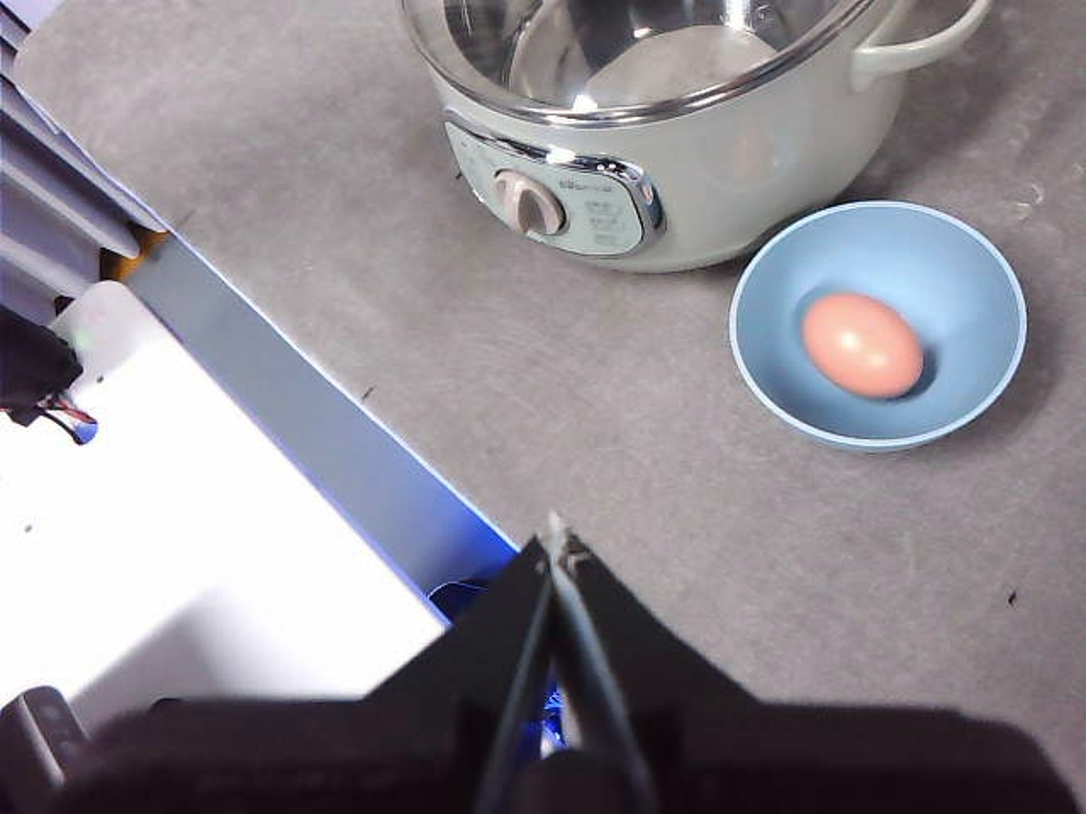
camera-nearest of the lid and the blue bowl	The blue bowl.
gripper opening for the egg	59mm.
the egg depth estimate	354mm.
